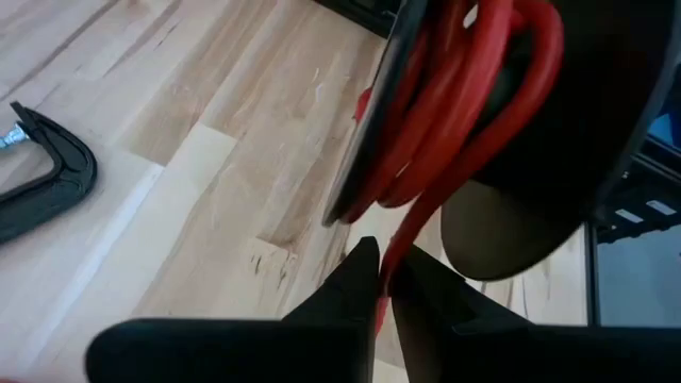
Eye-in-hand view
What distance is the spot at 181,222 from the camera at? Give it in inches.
The spot at 181,222 sits about 10.8 inches away.
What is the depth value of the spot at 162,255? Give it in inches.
It's 10.3 inches away.
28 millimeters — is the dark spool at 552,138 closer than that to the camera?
no
